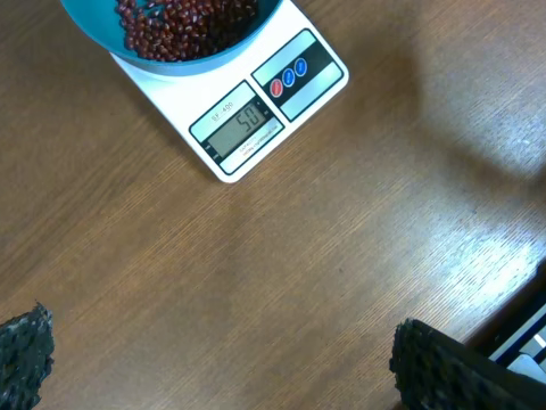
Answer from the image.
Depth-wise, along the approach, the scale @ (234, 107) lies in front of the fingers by 257 millimeters.
